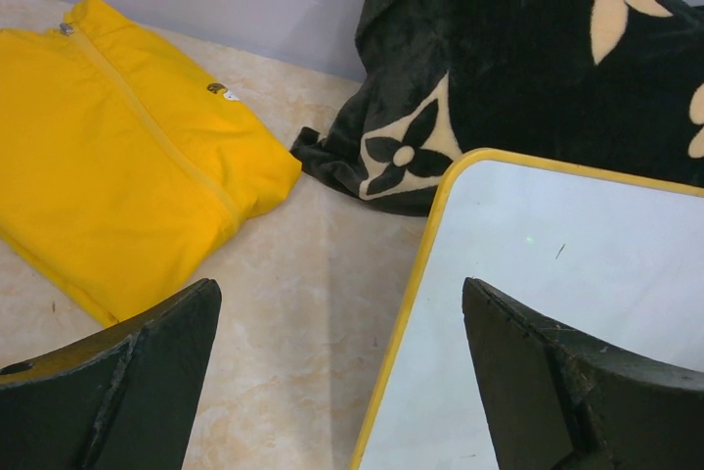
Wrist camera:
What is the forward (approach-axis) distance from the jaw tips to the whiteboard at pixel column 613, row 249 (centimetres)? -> ~10.0 centimetres
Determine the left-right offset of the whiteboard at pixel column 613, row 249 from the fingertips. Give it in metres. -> 0.191 metres to the right
